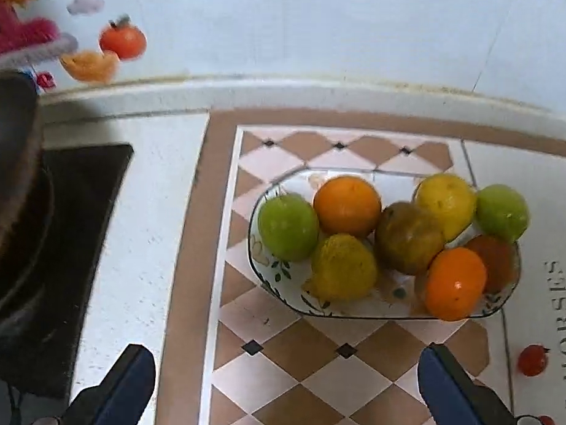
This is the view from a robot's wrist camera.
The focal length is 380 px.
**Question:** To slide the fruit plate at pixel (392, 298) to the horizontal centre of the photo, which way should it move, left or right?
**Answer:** Left.

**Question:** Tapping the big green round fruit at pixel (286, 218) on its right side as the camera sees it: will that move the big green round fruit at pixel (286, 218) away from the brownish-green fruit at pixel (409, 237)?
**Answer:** Yes.

